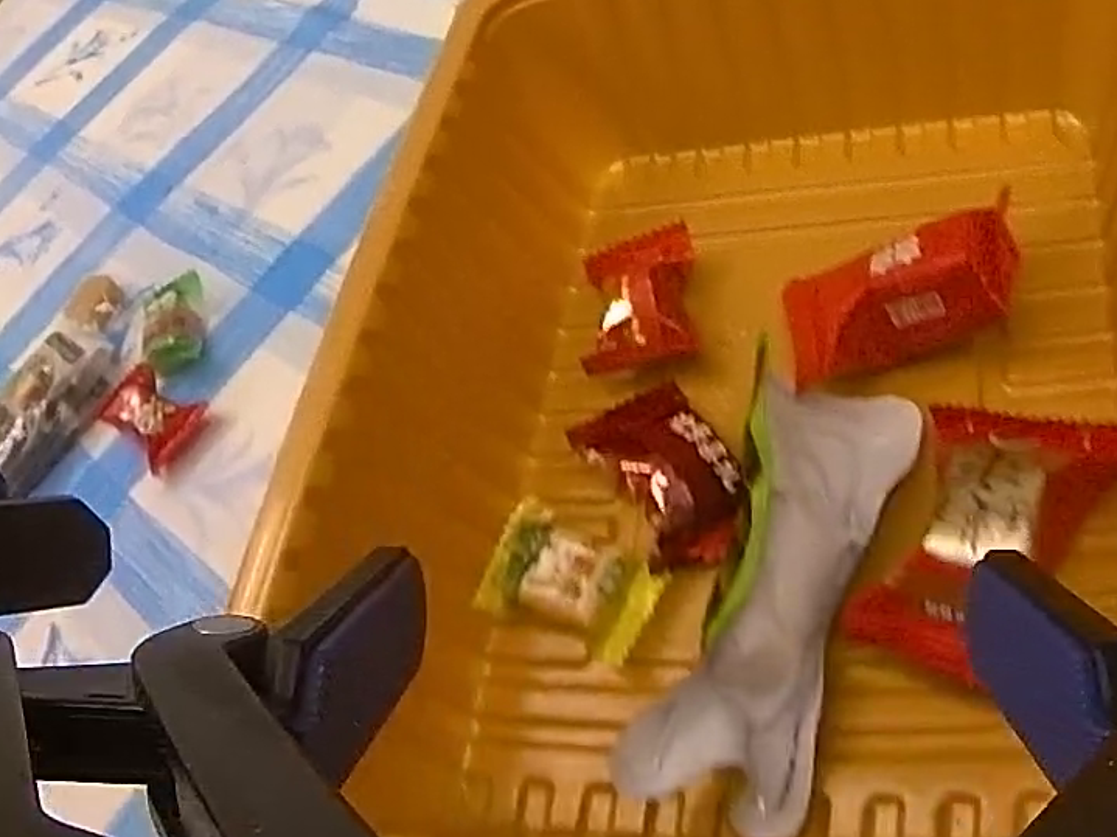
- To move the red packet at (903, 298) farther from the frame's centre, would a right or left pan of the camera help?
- Left.
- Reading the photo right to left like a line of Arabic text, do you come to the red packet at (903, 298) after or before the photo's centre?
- Before.
